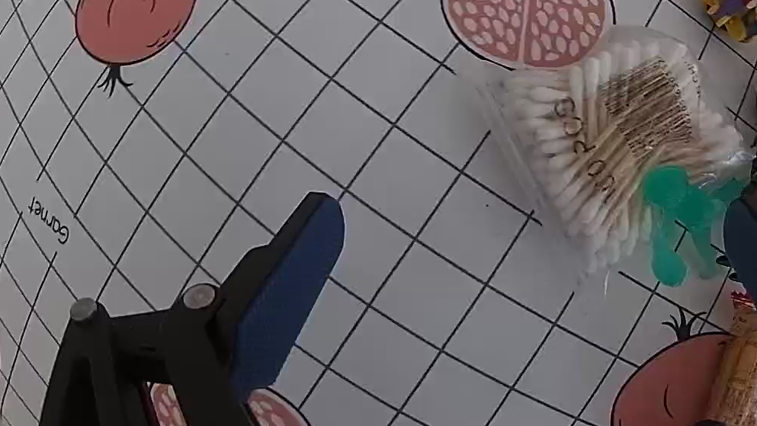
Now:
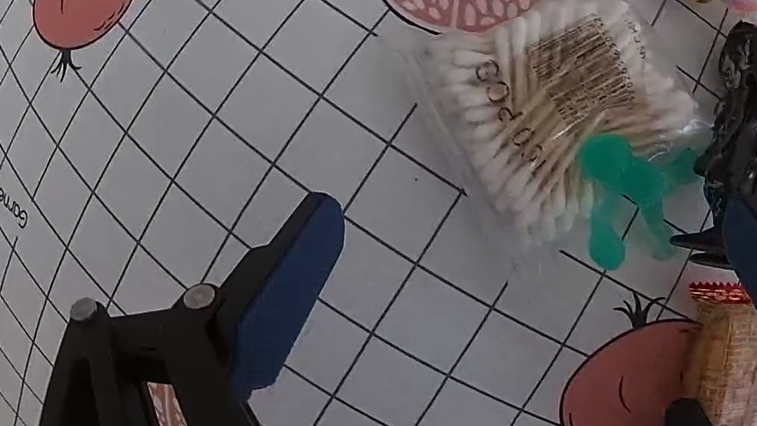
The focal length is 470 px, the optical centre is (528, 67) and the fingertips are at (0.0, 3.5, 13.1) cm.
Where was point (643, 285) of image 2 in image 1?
[688, 301]
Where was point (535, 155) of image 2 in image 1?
[607, 185]
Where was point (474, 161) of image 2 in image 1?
[549, 190]
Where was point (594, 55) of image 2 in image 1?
[658, 94]
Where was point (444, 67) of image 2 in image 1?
[521, 102]
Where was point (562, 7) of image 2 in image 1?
[629, 48]
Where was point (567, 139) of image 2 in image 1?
[633, 169]
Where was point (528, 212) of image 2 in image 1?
[597, 237]
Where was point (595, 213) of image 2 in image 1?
[654, 237]
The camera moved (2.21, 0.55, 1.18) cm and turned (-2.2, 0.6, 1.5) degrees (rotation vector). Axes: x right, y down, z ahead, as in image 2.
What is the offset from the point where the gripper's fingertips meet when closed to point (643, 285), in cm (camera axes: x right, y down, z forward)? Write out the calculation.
In image 1: (688, 301)
Lens distortion: too large to triangulate
Estimated depth ~ 15.5 cm
Right of the camera ~ 4.2 cm
Down from the camera ~ 8.0 cm
From the fingertips = (right, down, depth) - fingertips = (4.2, 8.0, 15.5) - (0.0, 3.5, 13.1) = (4.2, 4.5, 2.4) cm
Between the fingers? no
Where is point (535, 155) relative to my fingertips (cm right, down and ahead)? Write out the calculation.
In image 1: (607, 185)
Lens distortion: small
Corrected for the turn = (607, 185) rotated by (2.2, -0.6, -1.5) degrees = (604, 164)
Parallax in x = 604 - 535 = 69 px
Pixels from centre = 604 - 528 = 76 px
Depth = (focal length * move right - pixels from centre * move ahead) / parallax = (470 * 2.21 - 76 * 1.18) / 69 = (1038.7 - 89.68) / 69 = 949.02 / 69 = 13.8 cm
Right of the camera = (x - centre x) * depth / focal length = (535 - 528) * 13.8 / 470 = 0.2 cm
Down from the camera = (y - centre y) * depth / focal length = (155 - 67) * 13.8 / 470 = 2.6 cm
From the fingertips = (right, down, depth) - fingertips = (0.2, 2.6, 13.8) - (0.0, 3.5, 13.1) = (0.2, -0.9, 0.7) cm
Between the fingers? maybe
